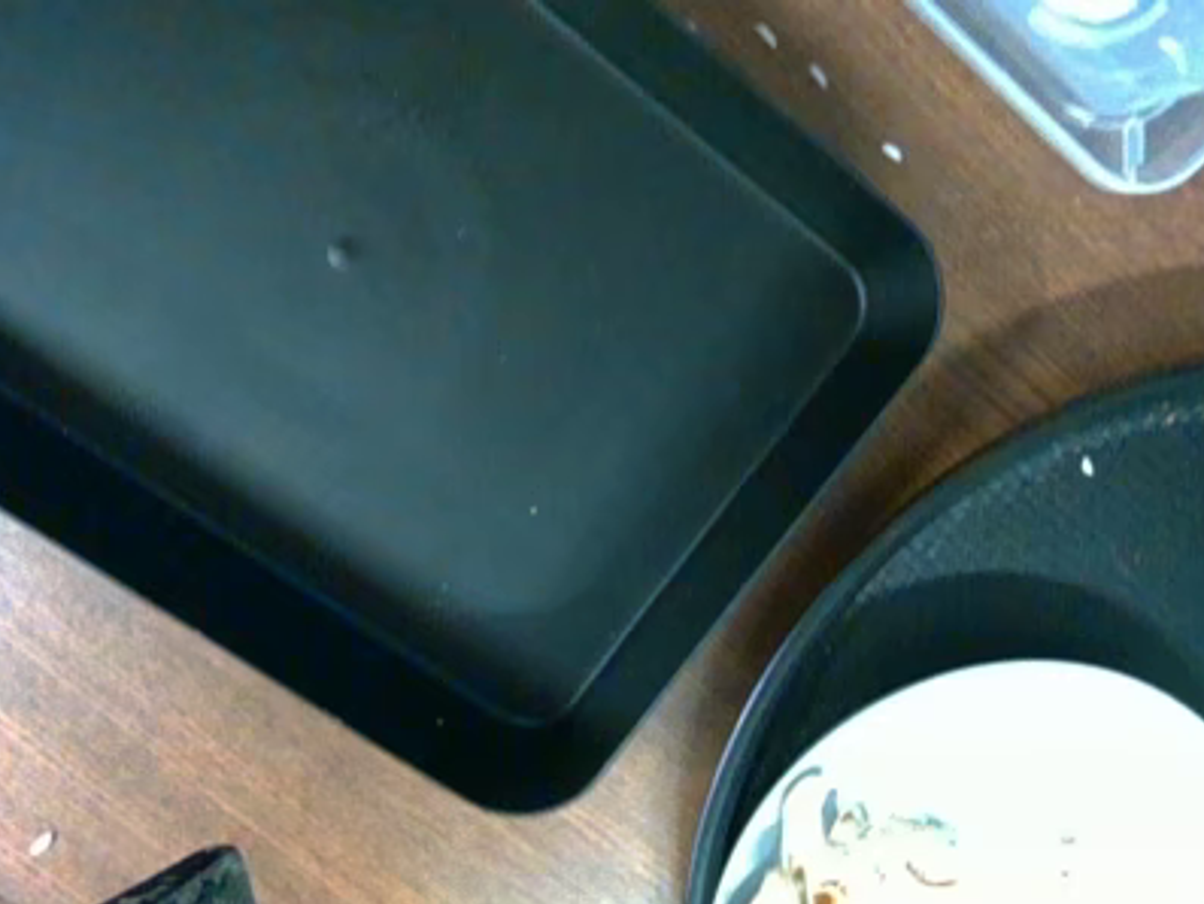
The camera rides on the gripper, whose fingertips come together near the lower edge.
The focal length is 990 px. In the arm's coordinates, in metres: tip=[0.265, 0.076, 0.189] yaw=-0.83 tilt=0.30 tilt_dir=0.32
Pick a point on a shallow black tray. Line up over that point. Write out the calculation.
Shallow black tray: pixel (407, 320)
Going straight down, the gripper lands at: (659, 538)
Error right in the image ≈ -0.068 m
Error up in the image ≈ 0.062 m
Image right, in the arm's axes = (cos(yaw), sin(yaw)) = (cos(-0.83), sin(-0.83)) = (0.675, -0.738)
Image up, in the arm's axes = (-sin(yaw), cos(yaw)) = (0.738, 0.675)
Move = error right × image right + error up × image up = -0.068 × (0.675, -0.738) + 0.062 × (0.738, 0.675) = (0.000, 0.092) m
Goal = tip + move = (0.265, 0.076) + (0.000, 0.092) = (0.265, 0.168) m
Distance to move = √(0.000² + 0.092²) = 0.092 m
Lined up to begin with (within 0.02 m)? 0.092 ≥ 0.02, so no
